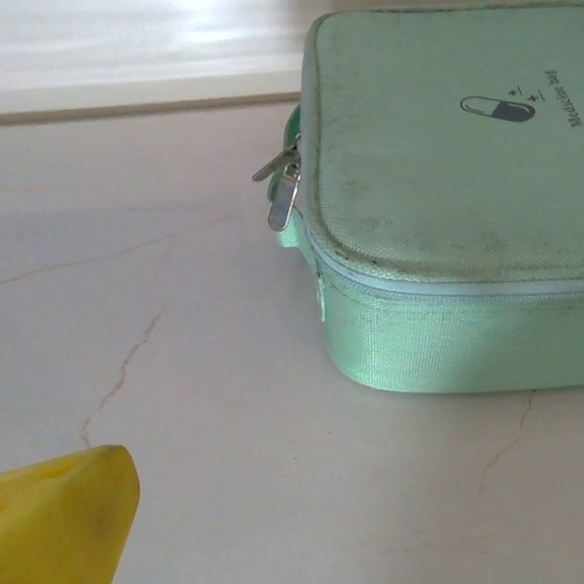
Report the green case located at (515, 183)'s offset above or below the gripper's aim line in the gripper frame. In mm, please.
Up by 24 millimetres

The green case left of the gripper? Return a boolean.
False

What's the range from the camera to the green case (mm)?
208 millimetres

